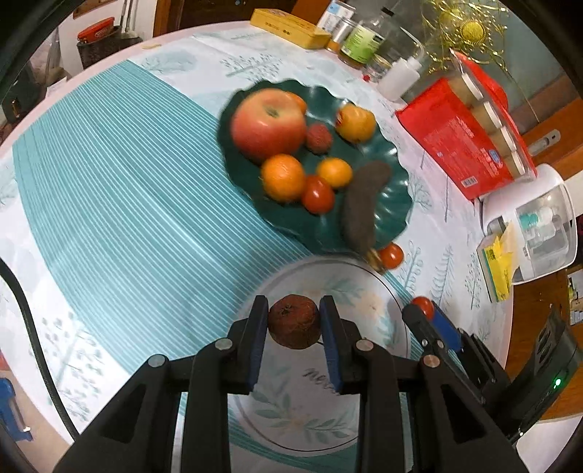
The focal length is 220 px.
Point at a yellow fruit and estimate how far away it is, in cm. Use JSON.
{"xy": [335, 171], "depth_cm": 20.2}
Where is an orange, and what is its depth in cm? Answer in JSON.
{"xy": [282, 171], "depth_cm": 16.7}
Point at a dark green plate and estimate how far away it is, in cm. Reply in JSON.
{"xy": [320, 234], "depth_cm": 19.4}
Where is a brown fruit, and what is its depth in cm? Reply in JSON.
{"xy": [294, 317], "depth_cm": 10.5}
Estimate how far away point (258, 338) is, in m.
0.085
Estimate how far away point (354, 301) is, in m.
0.208
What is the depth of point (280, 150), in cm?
17.6
